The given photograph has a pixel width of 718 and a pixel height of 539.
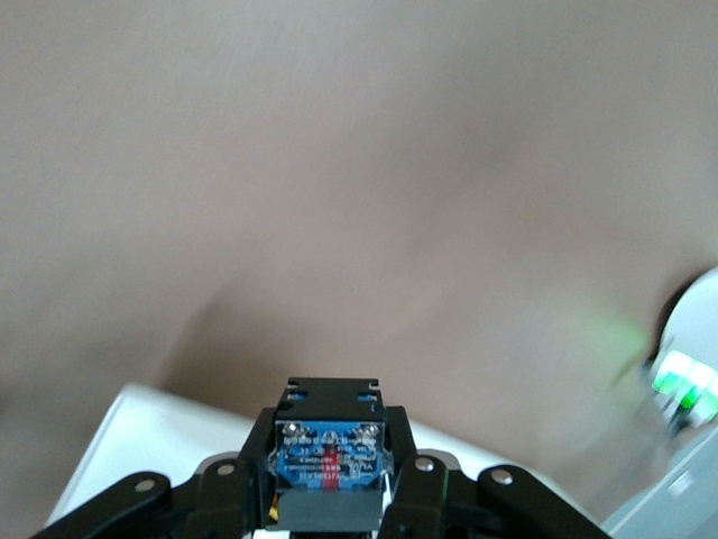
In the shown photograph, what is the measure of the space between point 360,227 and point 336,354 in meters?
0.118

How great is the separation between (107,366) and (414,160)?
29.3cm

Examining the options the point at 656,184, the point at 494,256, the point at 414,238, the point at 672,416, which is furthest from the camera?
the point at 672,416

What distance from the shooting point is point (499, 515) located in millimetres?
100

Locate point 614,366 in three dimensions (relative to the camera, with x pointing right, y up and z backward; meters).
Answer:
(0.312, -0.118, -0.532)

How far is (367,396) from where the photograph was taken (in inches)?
5.79

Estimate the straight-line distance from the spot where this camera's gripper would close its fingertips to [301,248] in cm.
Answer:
20.9

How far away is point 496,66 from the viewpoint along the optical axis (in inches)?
14.28

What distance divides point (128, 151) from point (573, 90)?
0.377 m

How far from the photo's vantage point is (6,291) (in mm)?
294

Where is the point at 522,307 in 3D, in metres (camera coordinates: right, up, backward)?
(0.168, -0.037, -0.452)

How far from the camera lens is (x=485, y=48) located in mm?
355

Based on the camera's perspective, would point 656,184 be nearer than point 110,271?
No

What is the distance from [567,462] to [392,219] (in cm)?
42.1

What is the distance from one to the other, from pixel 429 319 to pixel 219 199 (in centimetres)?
21.9

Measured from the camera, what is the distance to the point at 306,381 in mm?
156

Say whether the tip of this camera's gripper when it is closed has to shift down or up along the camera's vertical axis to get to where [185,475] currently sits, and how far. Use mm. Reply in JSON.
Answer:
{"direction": "down", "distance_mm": 60}

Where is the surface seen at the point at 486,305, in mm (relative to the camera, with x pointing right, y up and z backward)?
(125, -35, -435)

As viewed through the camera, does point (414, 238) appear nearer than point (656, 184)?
Yes

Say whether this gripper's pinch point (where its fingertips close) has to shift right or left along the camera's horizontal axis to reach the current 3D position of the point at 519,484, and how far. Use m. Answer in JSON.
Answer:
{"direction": "right", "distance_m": 0.050}

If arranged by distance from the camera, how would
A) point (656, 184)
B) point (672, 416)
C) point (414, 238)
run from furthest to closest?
point (672, 416) → point (656, 184) → point (414, 238)

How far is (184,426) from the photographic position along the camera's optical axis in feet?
0.870

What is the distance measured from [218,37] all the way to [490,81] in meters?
0.219

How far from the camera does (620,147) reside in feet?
1.419

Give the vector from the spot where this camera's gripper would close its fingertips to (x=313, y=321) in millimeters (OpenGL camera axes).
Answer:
(-31, 16, -213)

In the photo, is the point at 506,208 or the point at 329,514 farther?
the point at 506,208

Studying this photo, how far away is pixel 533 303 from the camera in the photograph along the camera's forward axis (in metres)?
0.456
